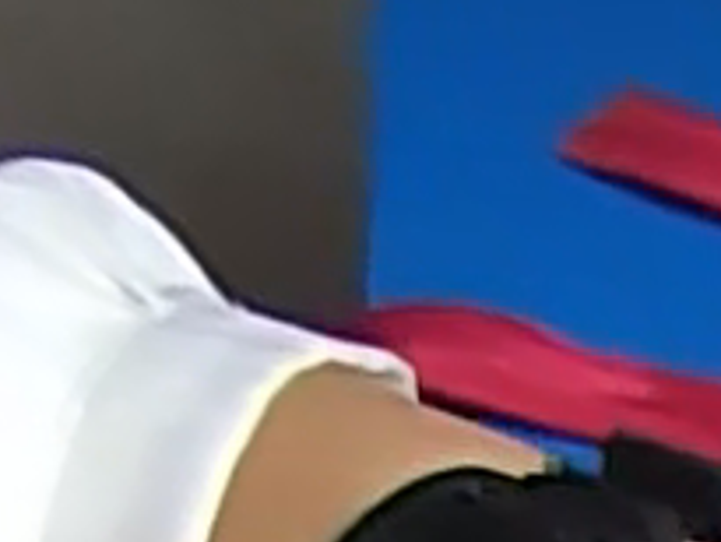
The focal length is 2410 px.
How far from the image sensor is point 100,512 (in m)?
0.292

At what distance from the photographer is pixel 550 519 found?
0.898 feet

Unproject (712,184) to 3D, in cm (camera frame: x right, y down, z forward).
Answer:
(6.1, -1.5, 41.6)

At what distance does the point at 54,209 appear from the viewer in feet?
1.090

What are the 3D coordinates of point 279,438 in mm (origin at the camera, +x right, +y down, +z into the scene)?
(-10, 20, 295)

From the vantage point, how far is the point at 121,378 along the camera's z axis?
0.307 metres

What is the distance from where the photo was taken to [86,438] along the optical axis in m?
0.299

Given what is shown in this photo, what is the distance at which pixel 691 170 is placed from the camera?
1.372 feet

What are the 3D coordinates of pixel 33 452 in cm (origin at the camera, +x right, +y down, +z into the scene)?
(-3.9, 2.2, 29.6)

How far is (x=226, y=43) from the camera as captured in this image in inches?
39.70

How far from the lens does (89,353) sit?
0.310m

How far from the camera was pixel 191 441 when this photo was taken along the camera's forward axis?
0.297 m
